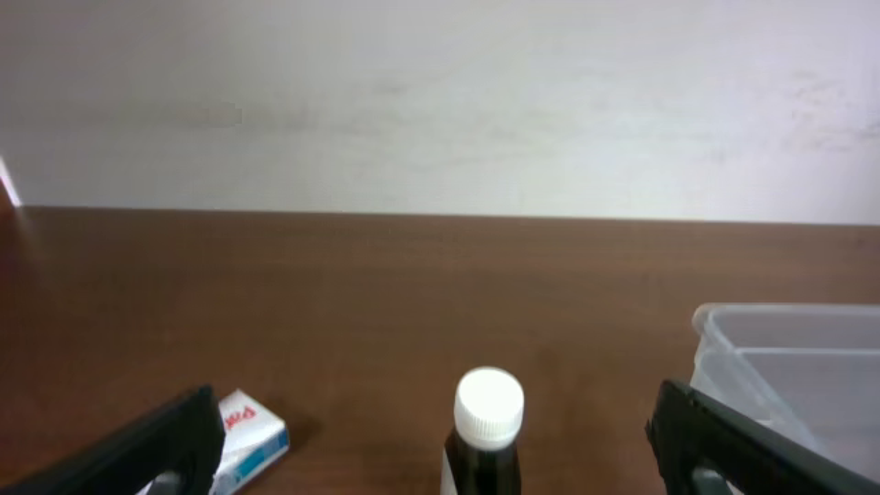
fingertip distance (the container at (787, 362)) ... 314 mm.
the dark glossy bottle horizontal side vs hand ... Right.
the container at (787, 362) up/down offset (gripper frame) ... Down 129 mm.
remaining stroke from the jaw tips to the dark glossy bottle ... 61 mm.
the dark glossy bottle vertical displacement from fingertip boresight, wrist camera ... Down 94 mm.
